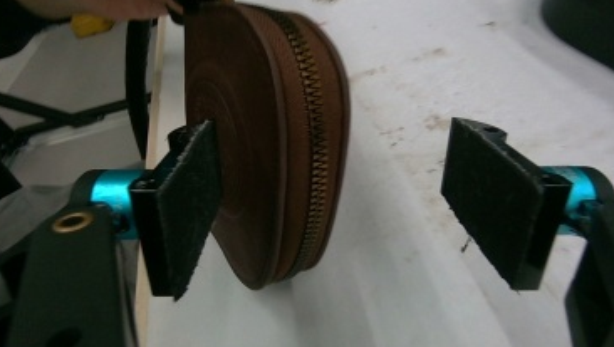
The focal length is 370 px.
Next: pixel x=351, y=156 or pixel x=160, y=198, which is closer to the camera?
Pixel x=160, y=198.
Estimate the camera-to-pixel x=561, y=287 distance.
Approx. 14.3 cm.
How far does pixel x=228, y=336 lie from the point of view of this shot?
Approx. 15.5 cm.
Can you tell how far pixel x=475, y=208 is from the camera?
Approx. 9.7 cm.
